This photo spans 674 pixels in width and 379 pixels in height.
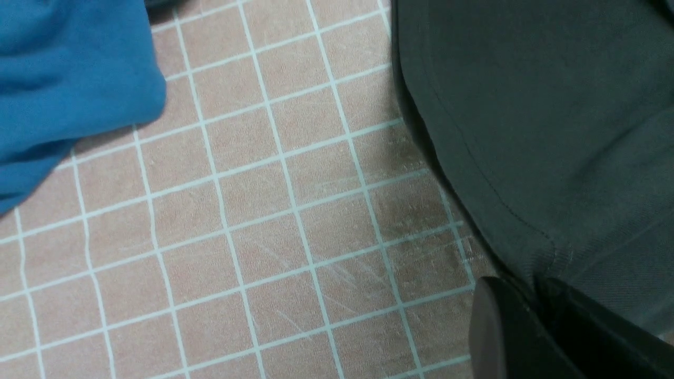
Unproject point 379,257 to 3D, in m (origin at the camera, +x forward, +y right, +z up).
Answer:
(0.305, 0.026, -0.040)

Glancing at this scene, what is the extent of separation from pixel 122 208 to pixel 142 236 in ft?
0.079

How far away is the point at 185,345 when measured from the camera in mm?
308

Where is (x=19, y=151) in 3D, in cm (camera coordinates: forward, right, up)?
(31.6, -21.1, 2.9)

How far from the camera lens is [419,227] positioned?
1.002ft

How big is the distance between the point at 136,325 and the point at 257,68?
0.191 m

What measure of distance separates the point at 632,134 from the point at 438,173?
0.122 metres

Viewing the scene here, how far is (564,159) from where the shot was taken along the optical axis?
0.988 ft

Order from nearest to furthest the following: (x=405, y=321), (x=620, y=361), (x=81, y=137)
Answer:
1. (x=620, y=361)
2. (x=405, y=321)
3. (x=81, y=137)

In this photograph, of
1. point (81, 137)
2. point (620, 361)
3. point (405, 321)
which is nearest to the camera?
point (620, 361)

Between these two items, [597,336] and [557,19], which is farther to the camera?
[557,19]

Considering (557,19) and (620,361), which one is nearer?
(620,361)

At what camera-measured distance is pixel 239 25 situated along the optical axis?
0.341 meters

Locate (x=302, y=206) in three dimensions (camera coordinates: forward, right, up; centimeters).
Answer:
(31.5, -2.4, -0.7)

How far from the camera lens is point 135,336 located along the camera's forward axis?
31.1cm

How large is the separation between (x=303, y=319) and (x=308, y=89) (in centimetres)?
15.4

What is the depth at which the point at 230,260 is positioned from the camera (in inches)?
12.35

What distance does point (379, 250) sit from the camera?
305 millimetres

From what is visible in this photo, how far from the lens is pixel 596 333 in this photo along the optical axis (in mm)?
91

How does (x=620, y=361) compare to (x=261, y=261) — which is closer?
(x=620, y=361)

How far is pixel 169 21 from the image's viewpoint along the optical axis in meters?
0.346

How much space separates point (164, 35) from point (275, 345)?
232 mm

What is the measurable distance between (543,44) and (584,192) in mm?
100
